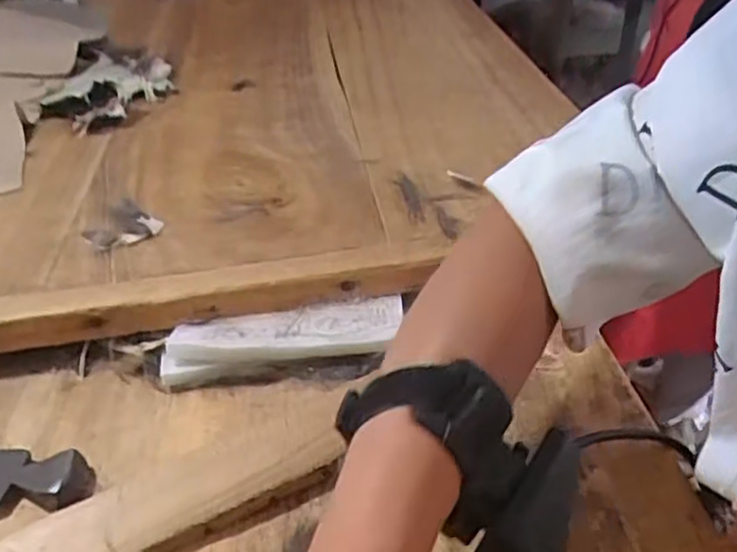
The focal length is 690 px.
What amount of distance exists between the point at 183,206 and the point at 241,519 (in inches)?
10.45

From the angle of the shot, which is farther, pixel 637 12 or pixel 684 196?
pixel 637 12

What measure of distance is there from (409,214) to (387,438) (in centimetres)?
25.8

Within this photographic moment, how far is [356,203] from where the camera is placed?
509 mm

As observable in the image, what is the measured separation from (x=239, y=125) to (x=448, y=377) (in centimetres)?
44.2

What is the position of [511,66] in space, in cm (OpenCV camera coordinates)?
(14.4, -21.1, 68.5)

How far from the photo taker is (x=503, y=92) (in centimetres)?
65.2

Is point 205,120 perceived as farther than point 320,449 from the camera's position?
Yes

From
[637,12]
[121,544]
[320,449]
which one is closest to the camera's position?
[121,544]

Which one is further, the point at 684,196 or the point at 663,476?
the point at 663,476

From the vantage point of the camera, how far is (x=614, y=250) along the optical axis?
280 mm

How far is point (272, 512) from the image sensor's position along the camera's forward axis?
35.1 cm

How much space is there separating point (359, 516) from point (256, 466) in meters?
0.140

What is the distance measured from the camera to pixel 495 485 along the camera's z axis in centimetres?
26.1

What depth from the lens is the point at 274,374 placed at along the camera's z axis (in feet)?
1.389

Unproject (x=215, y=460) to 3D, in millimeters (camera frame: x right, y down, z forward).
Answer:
(-79, 96, 358)

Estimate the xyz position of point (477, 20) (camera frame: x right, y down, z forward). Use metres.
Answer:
(0.122, -0.285, 0.762)

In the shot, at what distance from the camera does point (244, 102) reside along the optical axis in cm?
68.1

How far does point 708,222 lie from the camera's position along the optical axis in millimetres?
253

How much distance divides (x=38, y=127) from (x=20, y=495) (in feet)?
1.362

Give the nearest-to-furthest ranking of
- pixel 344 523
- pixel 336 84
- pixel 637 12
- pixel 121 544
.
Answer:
pixel 344 523 < pixel 121 544 < pixel 336 84 < pixel 637 12

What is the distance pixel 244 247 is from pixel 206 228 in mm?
47

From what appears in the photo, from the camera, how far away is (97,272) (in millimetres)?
469
